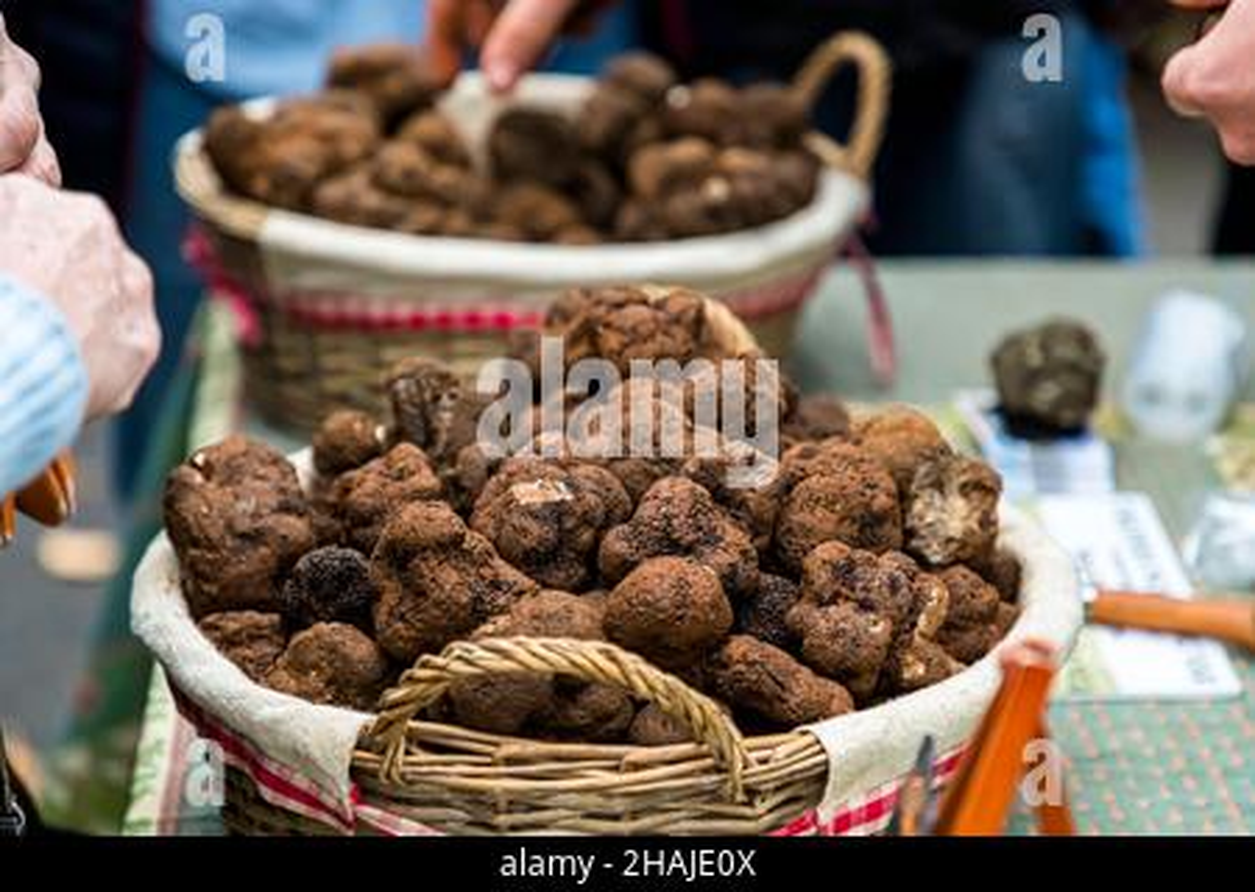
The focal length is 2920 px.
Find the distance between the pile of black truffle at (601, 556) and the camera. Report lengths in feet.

3.9 feet from the camera.

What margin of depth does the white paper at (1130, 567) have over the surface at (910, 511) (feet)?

It's 0.8 feet deeper.

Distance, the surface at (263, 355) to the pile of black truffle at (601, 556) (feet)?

That's roughly 1.7 feet.

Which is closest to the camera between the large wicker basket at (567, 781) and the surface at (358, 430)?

The large wicker basket at (567, 781), I think.

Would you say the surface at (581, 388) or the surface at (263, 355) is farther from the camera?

The more distant is the surface at (263, 355).

